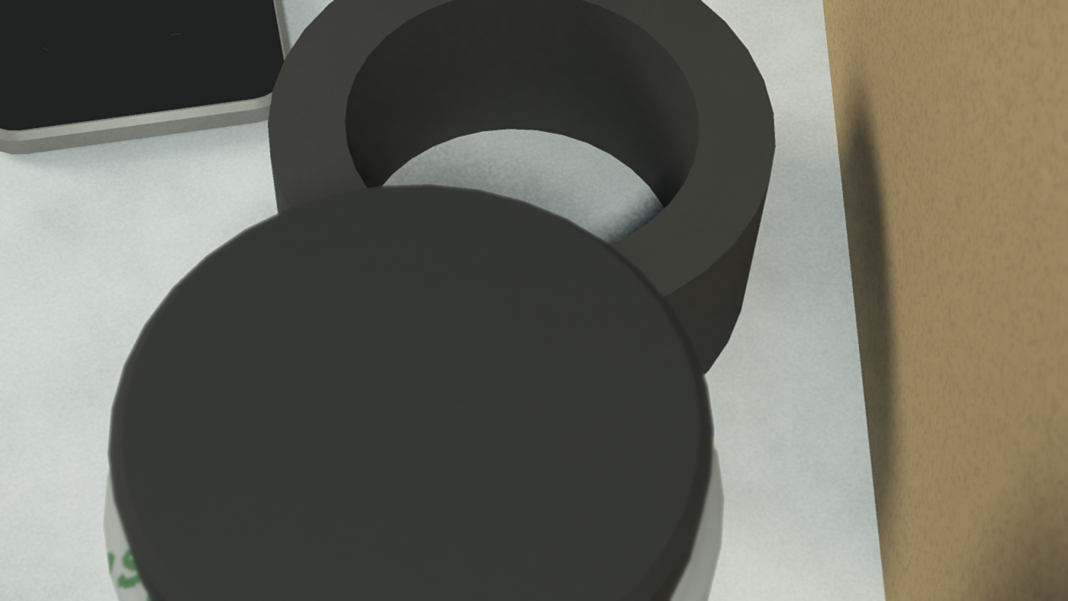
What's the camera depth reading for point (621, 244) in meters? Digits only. 0.371
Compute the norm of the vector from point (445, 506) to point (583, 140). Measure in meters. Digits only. 0.233
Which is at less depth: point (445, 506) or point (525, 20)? point (445, 506)
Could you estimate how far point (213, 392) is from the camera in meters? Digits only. 0.235
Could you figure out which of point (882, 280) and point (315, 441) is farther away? point (882, 280)
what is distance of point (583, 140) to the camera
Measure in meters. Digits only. 0.449
